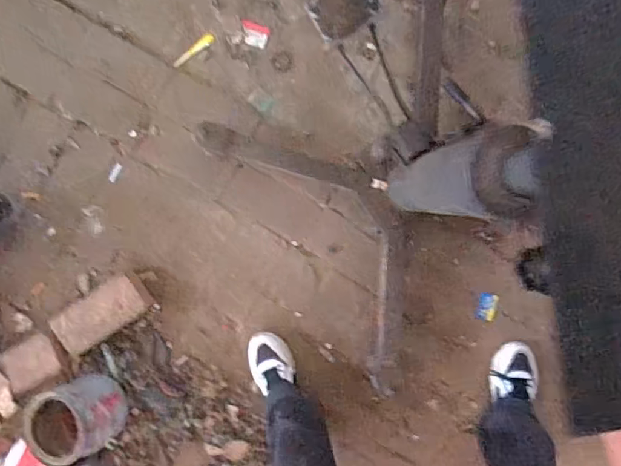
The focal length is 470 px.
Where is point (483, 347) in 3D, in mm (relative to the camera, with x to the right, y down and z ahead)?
(426, 283, 1165)

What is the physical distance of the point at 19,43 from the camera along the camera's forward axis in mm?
1140

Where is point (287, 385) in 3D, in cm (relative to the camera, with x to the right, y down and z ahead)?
(-5.4, 36.0, 111.8)

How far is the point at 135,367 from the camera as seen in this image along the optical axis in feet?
3.855

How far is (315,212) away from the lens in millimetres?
1159

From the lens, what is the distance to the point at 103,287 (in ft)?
3.761

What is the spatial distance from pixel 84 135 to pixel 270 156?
18.13 inches

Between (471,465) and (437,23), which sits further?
(471,465)

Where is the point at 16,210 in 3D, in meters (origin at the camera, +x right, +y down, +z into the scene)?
(-0.730, -0.056, 1.171)

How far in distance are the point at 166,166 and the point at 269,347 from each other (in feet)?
1.664

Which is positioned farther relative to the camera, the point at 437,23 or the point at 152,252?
the point at 152,252

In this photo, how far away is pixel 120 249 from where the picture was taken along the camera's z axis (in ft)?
3.855

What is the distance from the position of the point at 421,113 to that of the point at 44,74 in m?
0.910

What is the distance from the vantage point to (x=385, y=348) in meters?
1.090

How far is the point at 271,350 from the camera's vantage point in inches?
44.58

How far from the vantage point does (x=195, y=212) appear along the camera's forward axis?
115.9 centimetres

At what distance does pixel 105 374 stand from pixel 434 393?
82.4 cm

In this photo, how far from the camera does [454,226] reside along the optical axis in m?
1.165

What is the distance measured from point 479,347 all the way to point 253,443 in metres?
0.606

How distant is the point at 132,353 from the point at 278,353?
364mm
